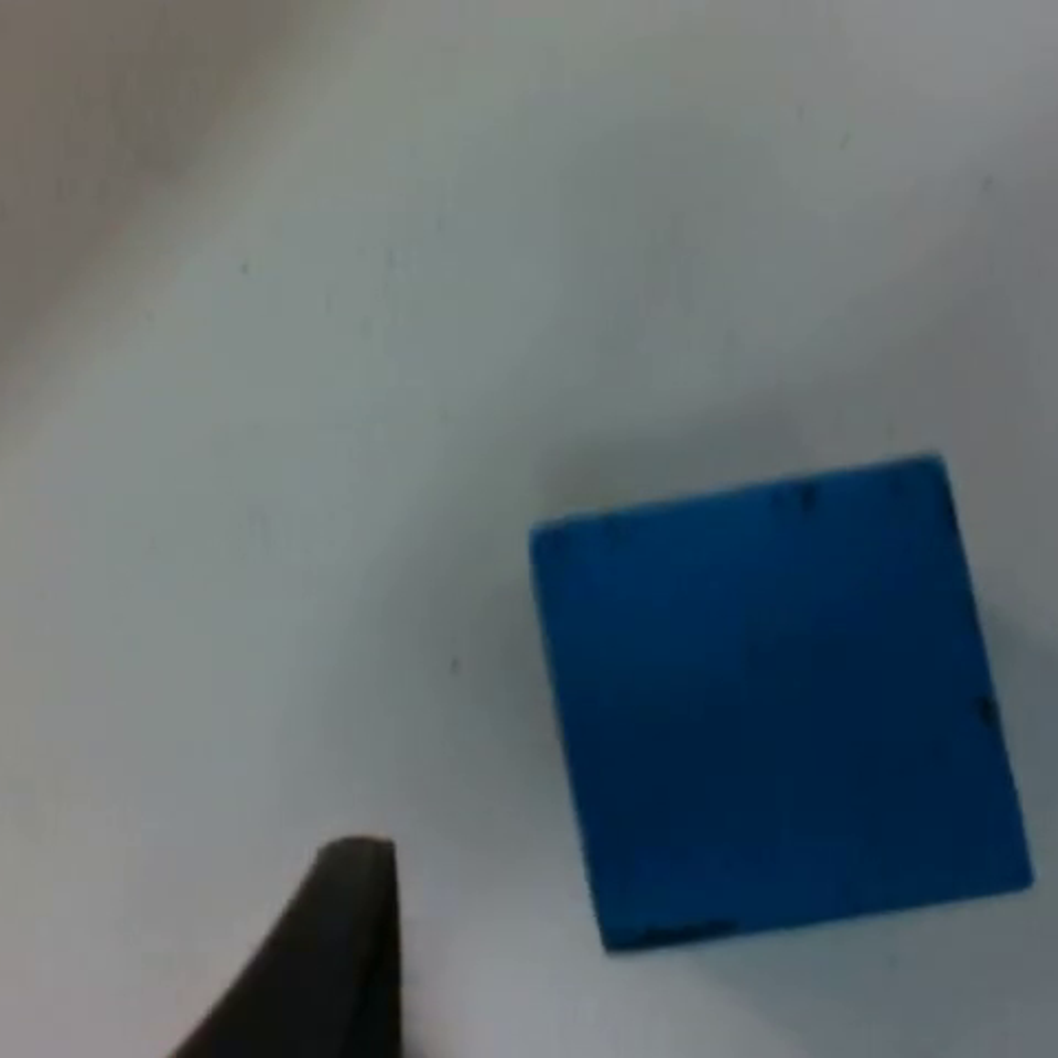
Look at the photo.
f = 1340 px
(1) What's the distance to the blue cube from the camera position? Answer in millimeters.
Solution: ~158 millimeters
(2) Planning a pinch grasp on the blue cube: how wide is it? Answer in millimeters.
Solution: ~50 millimeters
